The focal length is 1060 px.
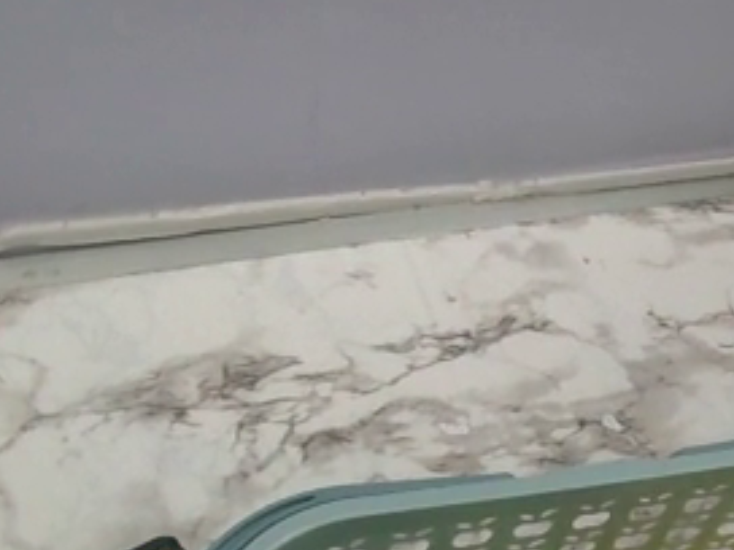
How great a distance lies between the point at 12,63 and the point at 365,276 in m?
0.20

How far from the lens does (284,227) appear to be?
2.074ft

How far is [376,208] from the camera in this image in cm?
64.8

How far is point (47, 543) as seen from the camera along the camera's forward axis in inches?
19.57

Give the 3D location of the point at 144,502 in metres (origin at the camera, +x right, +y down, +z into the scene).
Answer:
(-0.104, 0.108, 0.512)

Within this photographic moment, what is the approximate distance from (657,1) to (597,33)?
1.45 inches

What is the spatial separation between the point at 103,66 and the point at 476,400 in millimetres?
244

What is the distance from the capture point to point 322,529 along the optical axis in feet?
1.07

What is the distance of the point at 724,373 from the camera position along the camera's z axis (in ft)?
1.92

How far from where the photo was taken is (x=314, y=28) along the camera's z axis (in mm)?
560

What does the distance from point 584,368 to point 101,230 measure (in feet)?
0.90

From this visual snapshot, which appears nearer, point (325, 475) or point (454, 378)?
point (325, 475)

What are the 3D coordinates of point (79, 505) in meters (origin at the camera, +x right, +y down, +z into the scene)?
(-0.132, 0.108, 0.510)

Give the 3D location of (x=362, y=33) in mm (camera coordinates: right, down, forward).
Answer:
(0, -121, 567)

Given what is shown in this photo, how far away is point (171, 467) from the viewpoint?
52.6cm

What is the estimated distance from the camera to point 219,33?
550 millimetres

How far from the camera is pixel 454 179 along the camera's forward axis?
665mm

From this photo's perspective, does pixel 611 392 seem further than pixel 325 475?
Yes

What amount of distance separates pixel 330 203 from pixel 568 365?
0.17 metres

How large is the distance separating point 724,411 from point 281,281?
0.26m
